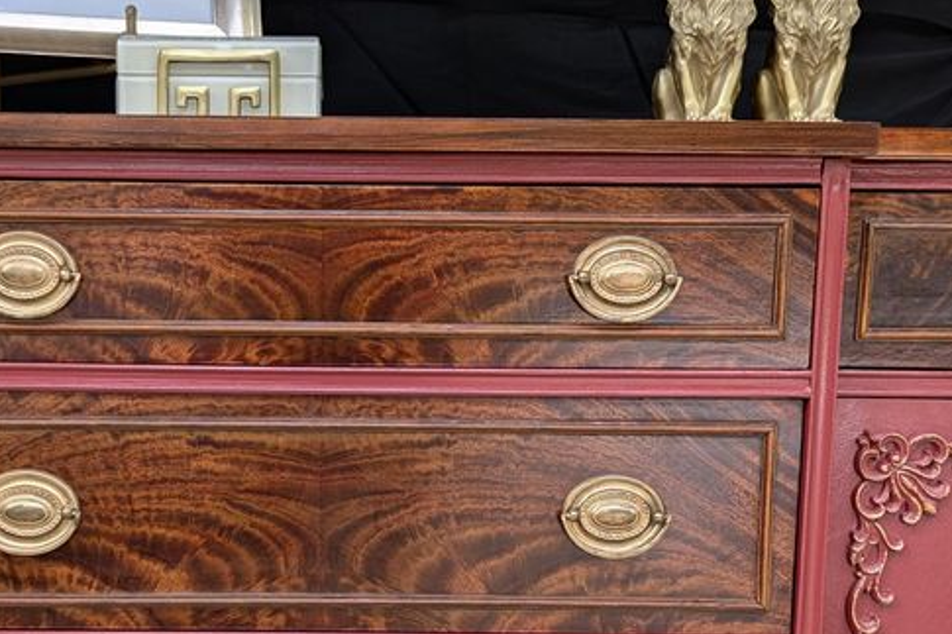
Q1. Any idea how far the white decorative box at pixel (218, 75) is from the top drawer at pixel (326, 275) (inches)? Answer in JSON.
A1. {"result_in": 7.1}

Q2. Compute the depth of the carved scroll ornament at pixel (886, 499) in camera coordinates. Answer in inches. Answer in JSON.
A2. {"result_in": 36.1}

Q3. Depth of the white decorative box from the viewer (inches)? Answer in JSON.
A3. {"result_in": 37.1}

